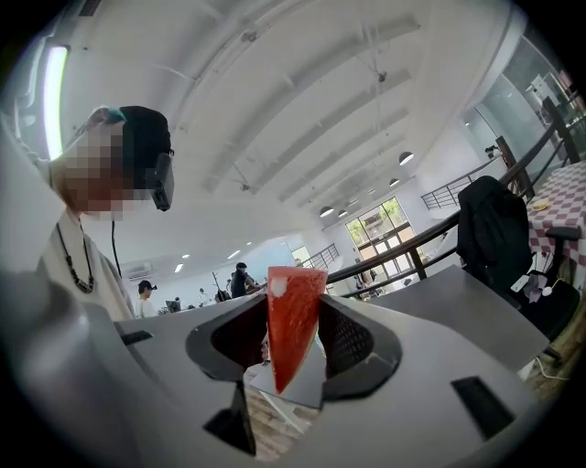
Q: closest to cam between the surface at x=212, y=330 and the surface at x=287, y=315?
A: surface at x=212, y=330
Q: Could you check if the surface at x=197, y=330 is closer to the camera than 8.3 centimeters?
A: yes
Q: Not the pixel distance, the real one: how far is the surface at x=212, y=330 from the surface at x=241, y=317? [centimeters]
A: 1.9
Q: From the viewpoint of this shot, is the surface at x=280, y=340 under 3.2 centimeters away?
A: no
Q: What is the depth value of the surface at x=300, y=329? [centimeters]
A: 8.2
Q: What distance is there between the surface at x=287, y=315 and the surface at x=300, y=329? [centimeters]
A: 1.5
